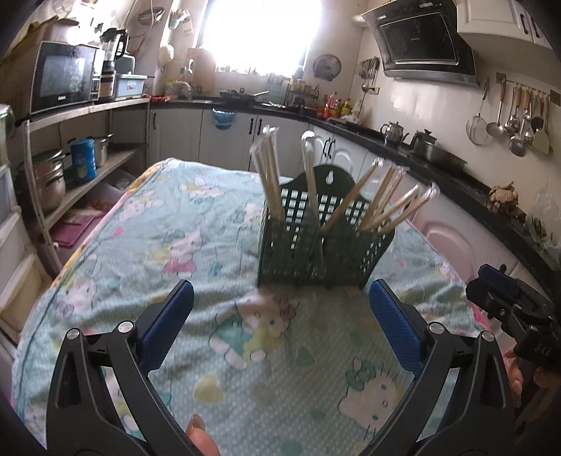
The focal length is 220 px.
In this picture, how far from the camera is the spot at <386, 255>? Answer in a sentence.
It's about 414 millimeters away.
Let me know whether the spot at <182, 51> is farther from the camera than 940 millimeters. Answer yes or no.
Yes
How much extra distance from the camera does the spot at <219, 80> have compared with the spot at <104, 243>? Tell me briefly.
1419 millimeters more distance.
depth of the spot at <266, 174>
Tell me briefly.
Approximately 223 millimeters.
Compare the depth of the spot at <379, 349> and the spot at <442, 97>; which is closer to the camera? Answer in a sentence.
The spot at <379, 349> is the nearer one.
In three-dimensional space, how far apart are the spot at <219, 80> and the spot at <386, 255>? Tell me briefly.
Just about 2087 millimeters.
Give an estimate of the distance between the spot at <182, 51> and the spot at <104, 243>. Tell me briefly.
approx 2081 millimeters
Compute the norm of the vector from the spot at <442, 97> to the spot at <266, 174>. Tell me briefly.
roughly 1408 millimeters
